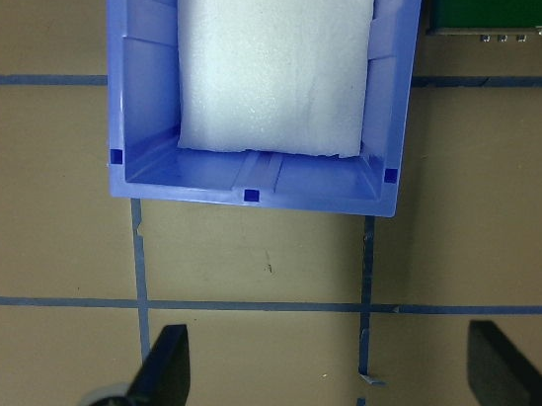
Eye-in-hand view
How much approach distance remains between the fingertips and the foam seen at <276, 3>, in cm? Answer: 24.2 cm
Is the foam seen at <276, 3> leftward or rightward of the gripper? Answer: left
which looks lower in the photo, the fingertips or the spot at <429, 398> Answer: the spot at <429, 398>
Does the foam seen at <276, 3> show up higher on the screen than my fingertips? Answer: yes
